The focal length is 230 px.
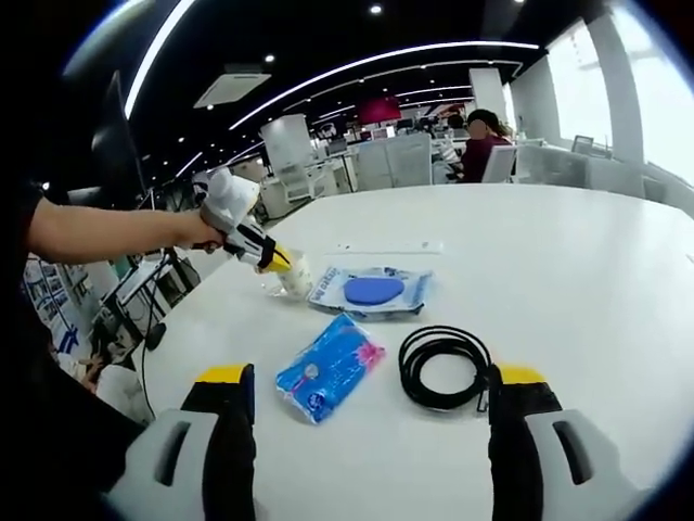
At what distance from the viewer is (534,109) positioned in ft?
9.914

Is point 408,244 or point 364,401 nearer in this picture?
point 364,401

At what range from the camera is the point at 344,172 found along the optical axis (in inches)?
152.22

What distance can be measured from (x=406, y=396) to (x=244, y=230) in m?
0.326

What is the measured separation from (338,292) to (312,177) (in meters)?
3.158

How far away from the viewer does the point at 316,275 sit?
524 mm

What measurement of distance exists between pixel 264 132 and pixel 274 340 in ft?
18.515

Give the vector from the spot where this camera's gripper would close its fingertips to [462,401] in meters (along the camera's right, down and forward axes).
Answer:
(0.092, 0.092, 0.076)

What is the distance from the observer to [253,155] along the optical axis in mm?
4961

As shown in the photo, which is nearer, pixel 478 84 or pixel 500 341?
pixel 500 341

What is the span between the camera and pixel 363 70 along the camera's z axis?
3.582 m

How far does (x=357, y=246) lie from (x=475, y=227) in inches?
12.57

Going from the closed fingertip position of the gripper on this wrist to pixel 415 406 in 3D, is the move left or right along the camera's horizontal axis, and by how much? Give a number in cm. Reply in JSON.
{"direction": "right", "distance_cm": 4.4}

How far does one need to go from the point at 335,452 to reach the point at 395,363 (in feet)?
0.460

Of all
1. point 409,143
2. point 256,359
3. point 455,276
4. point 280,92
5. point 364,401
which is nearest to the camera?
point 364,401

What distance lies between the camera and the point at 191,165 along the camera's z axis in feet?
14.246

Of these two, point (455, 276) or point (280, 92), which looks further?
point (280, 92)

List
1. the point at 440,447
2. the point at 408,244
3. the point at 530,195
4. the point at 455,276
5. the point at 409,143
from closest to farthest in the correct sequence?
the point at 440,447 → the point at 455,276 → the point at 408,244 → the point at 530,195 → the point at 409,143

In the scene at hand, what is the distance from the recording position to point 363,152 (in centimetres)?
120.8

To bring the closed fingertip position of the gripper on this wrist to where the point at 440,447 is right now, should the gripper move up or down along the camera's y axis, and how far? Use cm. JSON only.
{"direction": "down", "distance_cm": 13.1}

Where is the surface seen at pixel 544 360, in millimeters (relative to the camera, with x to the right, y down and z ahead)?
(228, 122, 210)

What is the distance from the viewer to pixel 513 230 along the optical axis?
0.495m

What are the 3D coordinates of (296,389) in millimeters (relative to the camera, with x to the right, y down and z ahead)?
(-85, 147, 237)

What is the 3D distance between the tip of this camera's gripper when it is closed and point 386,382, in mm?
160

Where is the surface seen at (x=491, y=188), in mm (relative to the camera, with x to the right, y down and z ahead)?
(517, -323, 816)

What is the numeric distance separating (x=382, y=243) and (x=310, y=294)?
0.240m

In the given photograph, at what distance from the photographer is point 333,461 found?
0.178 metres
